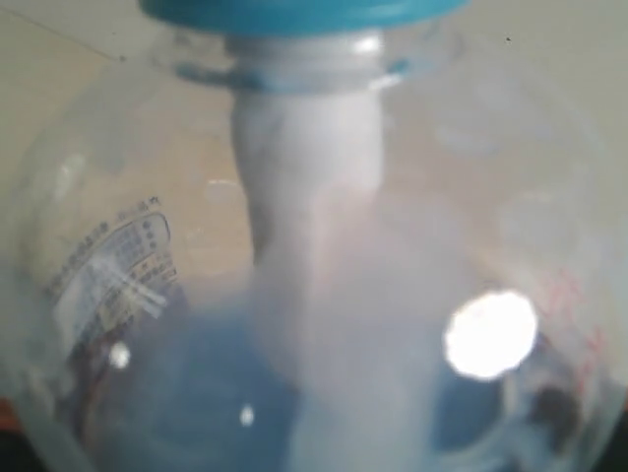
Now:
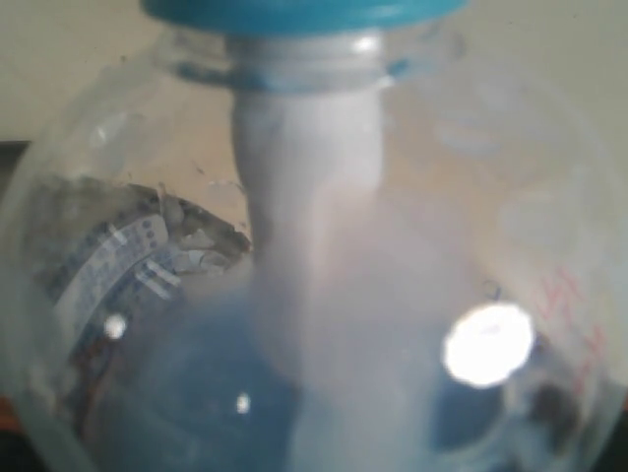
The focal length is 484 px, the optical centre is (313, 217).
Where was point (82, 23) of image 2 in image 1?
out of view
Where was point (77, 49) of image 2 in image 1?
out of view
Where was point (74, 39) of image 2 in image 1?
out of view
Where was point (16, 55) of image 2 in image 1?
out of view
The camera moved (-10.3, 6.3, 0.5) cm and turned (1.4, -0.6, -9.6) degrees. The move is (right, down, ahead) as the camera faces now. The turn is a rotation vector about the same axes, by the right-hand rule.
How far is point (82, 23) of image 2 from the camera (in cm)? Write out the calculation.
In image 1: out of view, so can't triangulate
Estimated depth ≈ 46.6 cm
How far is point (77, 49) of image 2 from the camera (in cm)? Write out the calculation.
In image 1: out of view, so can't triangulate
Estimated depth ≈ 42.9 cm
